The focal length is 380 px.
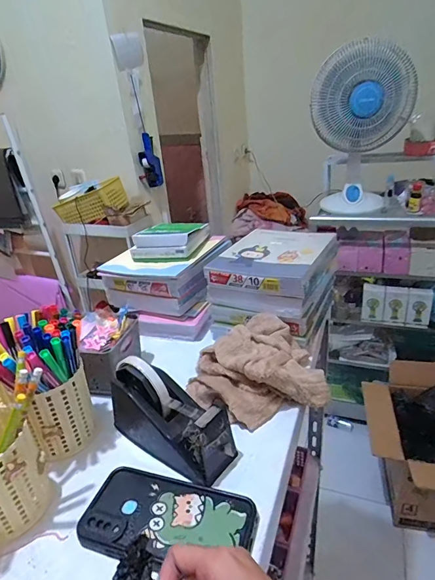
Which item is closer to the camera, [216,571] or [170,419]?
[216,571]

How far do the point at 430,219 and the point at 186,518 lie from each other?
4.491 ft

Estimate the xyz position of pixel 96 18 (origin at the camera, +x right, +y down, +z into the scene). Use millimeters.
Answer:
(-426, -956, 1340)

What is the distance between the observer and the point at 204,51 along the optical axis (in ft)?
6.487

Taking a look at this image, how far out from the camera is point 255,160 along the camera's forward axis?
96.57 inches

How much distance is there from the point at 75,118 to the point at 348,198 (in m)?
1.171

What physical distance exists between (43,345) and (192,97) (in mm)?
2147

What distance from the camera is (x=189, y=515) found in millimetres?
364

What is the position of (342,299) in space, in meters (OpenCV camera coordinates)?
(0.536, 0.041, 1.625)

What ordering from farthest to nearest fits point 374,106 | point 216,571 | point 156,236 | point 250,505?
point 374,106
point 156,236
point 250,505
point 216,571

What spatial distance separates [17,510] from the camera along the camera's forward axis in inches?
14.37

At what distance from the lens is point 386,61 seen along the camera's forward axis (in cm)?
114.5

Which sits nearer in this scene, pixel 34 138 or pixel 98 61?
pixel 98 61

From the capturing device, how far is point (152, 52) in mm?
2139

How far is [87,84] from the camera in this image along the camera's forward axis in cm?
149.8

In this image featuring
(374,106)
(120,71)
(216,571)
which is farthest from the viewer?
(120,71)

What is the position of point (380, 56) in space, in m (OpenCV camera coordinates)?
(0.485, -0.696, 1.135)

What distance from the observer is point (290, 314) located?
55.8 centimetres

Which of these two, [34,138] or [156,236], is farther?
[34,138]

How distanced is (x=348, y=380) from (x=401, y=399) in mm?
265

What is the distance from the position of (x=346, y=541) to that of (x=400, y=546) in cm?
18.8

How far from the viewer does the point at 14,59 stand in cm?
157.1

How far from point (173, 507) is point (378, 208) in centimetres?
135.6
